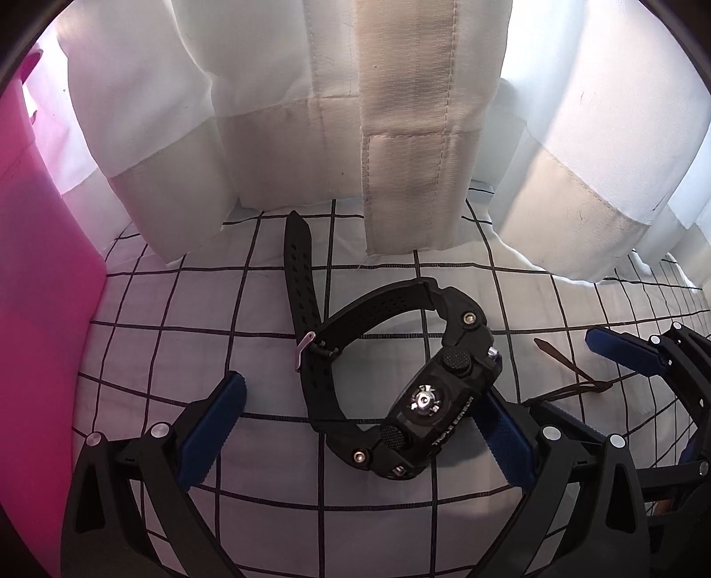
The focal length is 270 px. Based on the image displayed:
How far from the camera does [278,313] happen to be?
0.131 meters

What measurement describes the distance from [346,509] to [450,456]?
49 mm

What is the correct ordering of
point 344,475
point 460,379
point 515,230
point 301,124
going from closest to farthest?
point 460,379
point 344,475
point 301,124
point 515,230

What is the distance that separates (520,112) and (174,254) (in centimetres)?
24.9

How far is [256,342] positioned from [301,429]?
0.151 ft

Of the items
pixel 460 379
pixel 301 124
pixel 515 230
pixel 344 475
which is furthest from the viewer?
pixel 515 230

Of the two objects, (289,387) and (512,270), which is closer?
(289,387)

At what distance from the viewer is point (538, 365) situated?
4.56 inches

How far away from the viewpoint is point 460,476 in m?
0.092

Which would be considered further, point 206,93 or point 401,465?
point 206,93

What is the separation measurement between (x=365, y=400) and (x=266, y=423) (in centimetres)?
4.4

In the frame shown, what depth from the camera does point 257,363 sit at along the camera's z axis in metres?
0.118

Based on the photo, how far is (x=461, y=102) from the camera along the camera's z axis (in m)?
0.078

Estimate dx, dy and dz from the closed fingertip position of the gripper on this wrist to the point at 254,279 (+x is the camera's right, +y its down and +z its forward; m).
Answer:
(-0.054, -0.045, 0.010)

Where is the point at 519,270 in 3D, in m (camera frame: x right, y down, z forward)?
(0.099, -0.017, 0.144)

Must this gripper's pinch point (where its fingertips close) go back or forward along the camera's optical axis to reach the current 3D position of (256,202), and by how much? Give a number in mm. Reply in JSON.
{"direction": "forward", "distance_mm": 32}

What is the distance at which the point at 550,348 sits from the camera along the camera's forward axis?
0.120 meters

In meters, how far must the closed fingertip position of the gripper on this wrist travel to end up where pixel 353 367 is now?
0.014

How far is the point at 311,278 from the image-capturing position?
0.134 metres

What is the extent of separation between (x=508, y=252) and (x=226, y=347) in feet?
0.554

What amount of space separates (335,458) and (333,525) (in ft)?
0.103

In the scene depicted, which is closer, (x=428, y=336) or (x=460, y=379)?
(x=460, y=379)

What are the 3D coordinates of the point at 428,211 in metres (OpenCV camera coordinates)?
(0.035, -0.041, 0.123)

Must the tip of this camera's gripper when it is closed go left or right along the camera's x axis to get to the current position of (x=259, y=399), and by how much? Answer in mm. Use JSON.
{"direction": "left", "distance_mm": 42}

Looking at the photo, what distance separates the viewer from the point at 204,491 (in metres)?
0.086

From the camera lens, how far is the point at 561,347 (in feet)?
0.395

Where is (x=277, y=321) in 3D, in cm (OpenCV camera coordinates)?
(-3.8, 1.1, 12.9)
